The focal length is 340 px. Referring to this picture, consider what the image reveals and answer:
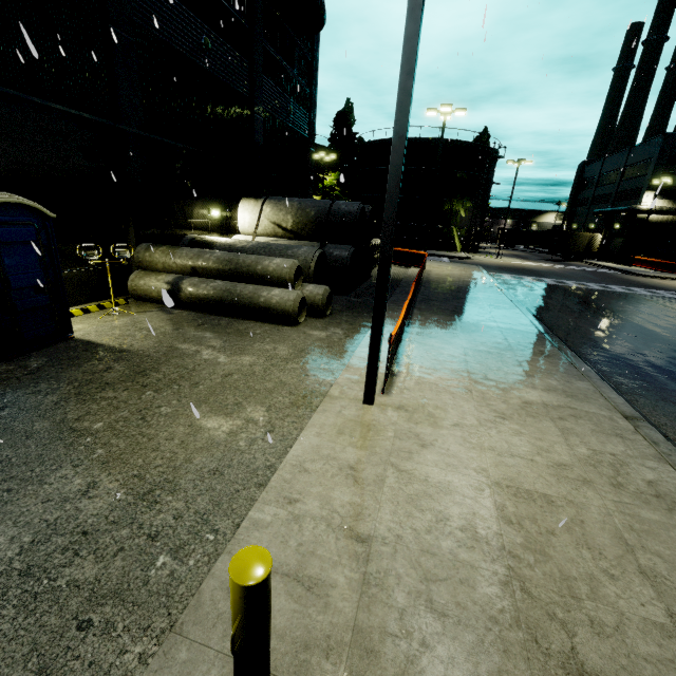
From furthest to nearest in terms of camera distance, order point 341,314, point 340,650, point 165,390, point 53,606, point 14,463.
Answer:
point 341,314, point 165,390, point 14,463, point 53,606, point 340,650

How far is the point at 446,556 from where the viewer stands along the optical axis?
3.15 metres

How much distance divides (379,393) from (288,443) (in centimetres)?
198

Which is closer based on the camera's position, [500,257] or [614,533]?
[614,533]

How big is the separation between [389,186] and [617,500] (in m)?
4.76

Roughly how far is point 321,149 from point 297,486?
166 feet

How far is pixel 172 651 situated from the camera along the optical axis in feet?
7.63

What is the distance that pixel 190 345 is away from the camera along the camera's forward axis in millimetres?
7812

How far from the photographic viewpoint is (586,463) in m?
4.60

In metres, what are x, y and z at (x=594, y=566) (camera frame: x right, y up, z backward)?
(2.39, -2.14, -3.16)

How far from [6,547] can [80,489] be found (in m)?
0.73

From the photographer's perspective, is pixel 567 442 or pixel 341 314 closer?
pixel 567 442

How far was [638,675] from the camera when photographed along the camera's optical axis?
239 cm

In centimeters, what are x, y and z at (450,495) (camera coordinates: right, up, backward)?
(128, -180, -386)

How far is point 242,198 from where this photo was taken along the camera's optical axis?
15492 millimetres

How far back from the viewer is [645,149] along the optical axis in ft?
140

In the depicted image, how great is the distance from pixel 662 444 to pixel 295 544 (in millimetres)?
5697

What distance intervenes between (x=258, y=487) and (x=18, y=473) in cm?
274

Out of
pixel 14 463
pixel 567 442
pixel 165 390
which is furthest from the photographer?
pixel 165 390

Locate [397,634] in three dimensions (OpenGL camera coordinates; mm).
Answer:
(445, -2210, -2521)

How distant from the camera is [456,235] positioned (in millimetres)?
40844

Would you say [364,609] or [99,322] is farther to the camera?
[99,322]

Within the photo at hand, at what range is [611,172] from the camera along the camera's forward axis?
51094 millimetres
